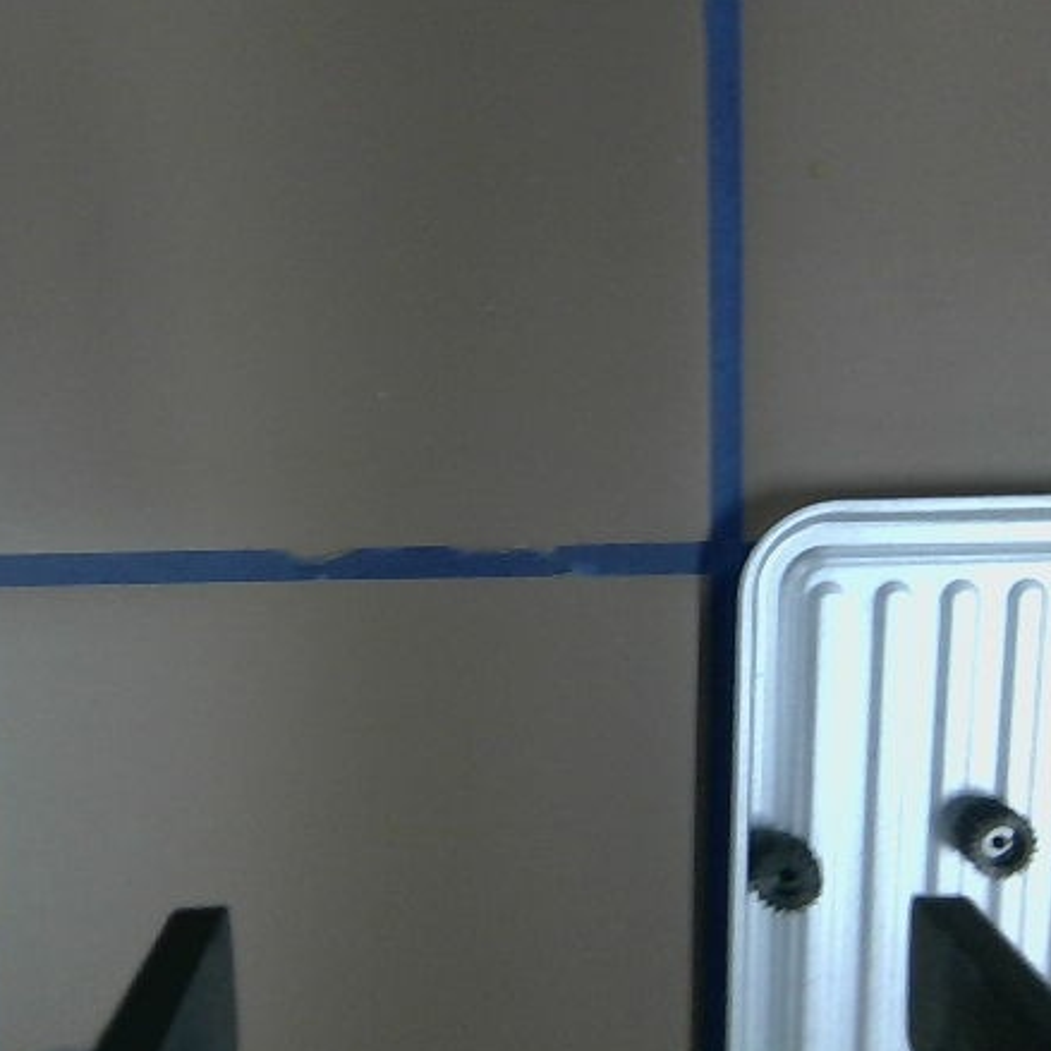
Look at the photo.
- To get to the ribbed silvery tray located at (1037, 652), must the gear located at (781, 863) move right or left in the picture?
= right
- relative to the gear, is the ribbed silvery tray located at (1037, 652) down or up in the photo
= up
- With the gripper camera view in mind, would the gear be narrower than 4 centimeters? Return a boolean.
= True
